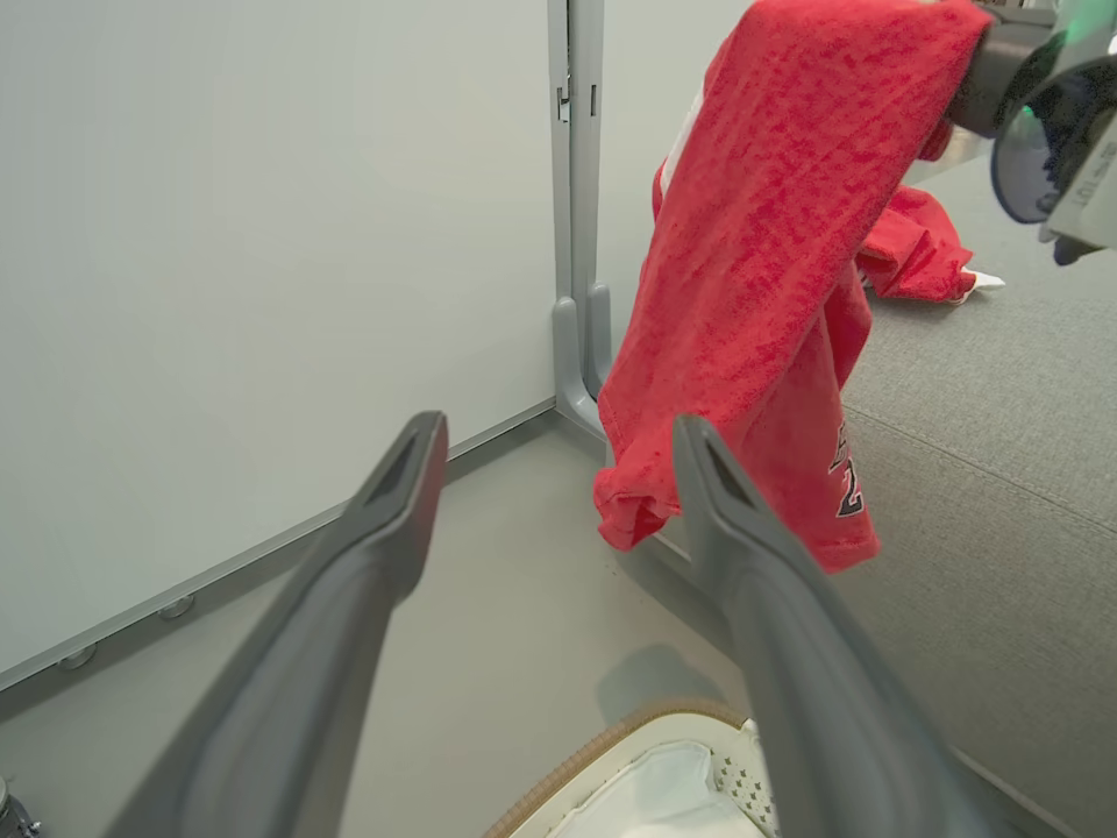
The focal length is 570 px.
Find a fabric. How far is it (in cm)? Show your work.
Pixel: (911, 260)
Edge pixels: (895, 297), (948, 218)
Size in pixels = √((948 - 895)² + (297 - 218)²) = 95 px
Physical size ≈ 7.5 cm
Depth = focal length · physical size / size in pixels = 570 · 7.5 / 95 = 45.0 cm
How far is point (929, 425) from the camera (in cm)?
38.2
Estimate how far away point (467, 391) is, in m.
0.728
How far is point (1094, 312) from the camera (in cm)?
41.2
